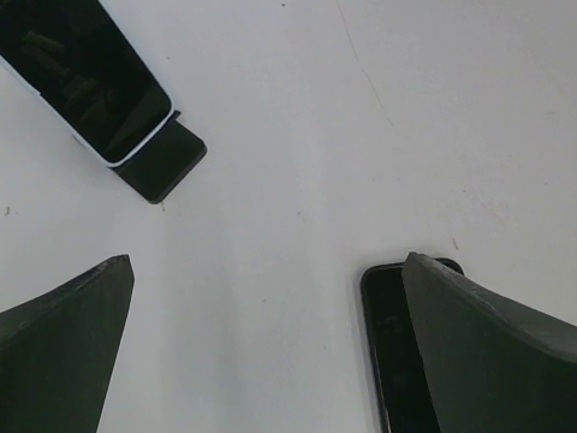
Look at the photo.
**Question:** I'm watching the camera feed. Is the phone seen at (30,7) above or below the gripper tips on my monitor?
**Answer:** above

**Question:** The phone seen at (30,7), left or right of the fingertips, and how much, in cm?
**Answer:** 14.3 centimeters to the left

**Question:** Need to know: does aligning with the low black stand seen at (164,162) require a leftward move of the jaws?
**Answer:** yep

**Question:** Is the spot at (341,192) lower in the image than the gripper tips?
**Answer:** nope

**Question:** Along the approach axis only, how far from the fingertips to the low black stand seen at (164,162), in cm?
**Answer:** 20.3 centimeters

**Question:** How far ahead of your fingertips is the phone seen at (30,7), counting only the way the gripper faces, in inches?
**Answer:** 7.4 inches

